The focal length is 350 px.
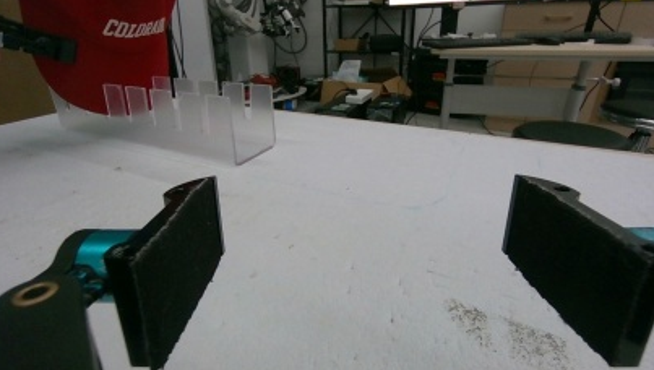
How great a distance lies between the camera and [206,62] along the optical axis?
2282 millimetres

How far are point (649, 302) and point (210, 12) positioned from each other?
118.05 inches

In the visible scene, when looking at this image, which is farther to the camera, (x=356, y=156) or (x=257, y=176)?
(x=356, y=156)

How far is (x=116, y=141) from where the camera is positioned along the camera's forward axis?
0.411 metres

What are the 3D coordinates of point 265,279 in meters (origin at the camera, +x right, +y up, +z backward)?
(-0.034, -0.053, -0.196)

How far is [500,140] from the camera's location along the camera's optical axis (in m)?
0.393

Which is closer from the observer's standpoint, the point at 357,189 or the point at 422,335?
the point at 422,335

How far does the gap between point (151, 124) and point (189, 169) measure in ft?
0.269

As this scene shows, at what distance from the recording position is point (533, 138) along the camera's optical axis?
105.6cm

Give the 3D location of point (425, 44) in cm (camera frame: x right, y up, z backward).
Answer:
(39.0, 55.3, -138.1)

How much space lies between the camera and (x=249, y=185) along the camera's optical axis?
30.3cm

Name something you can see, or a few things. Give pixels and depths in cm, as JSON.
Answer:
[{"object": "cap", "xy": [104, 36], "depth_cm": 36.3}, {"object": "rack", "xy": [184, 119], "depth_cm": 34.7}]

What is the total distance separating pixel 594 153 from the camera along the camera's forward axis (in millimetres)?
353

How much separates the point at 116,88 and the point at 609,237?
434mm

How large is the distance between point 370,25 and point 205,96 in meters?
3.189

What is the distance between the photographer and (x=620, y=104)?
52.83 inches

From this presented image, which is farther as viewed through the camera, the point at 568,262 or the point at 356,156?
the point at 356,156

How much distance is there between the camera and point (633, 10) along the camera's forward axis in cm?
185.9
